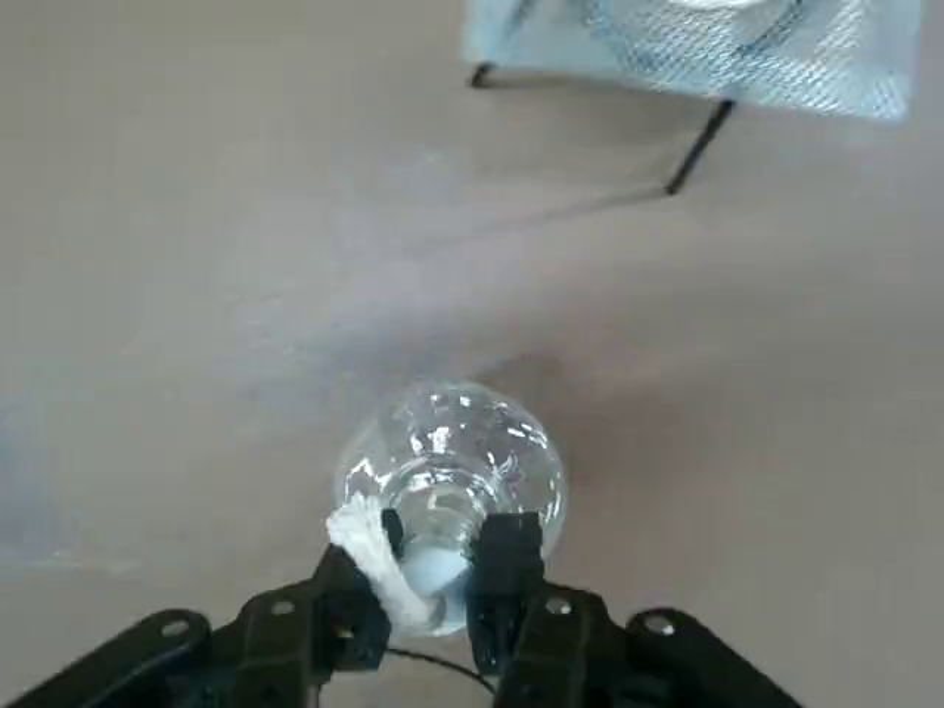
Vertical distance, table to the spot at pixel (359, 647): 199 mm
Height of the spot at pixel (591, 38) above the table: 127 mm
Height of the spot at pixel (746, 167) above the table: 0 mm
